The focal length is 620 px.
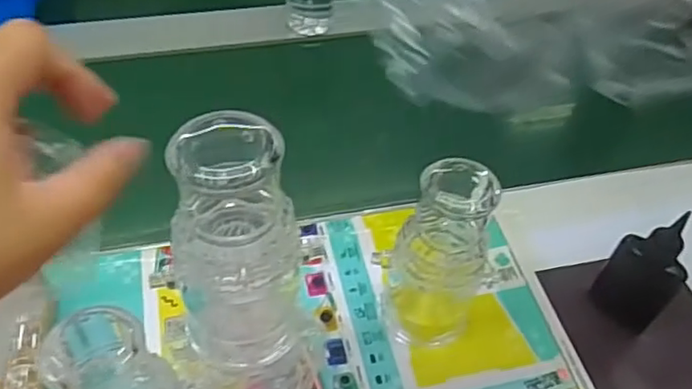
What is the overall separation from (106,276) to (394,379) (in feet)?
0.887

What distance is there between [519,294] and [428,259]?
0.164m

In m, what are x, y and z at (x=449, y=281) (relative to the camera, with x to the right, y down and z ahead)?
(0.076, 0.064, 0.458)

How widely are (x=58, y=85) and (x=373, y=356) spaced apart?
0.362 m

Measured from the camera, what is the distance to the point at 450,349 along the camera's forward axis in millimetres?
530

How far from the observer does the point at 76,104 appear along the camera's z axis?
0.818ft

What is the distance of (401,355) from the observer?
20.70 inches

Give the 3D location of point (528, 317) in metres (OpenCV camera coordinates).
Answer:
(0.164, 0.110, 0.557)

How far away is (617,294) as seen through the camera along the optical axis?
21.36 inches

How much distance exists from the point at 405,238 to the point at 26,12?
63.6 cm

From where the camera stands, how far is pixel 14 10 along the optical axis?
2.515 ft

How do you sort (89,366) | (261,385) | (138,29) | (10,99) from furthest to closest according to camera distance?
(138,29)
(261,385)
(89,366)
(10,99)

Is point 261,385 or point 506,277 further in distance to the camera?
point 506,277

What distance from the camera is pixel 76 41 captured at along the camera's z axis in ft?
2.632

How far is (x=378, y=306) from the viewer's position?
1.816ft

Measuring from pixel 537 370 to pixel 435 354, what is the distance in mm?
88

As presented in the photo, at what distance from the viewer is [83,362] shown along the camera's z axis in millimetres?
359

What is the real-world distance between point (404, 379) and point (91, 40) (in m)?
0.601

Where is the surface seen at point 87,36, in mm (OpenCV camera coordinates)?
(-337, -206, 808)

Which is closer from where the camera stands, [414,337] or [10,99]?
[10,99]

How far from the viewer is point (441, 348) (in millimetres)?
532

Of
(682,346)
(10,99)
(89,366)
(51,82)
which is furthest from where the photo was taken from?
(682,346)
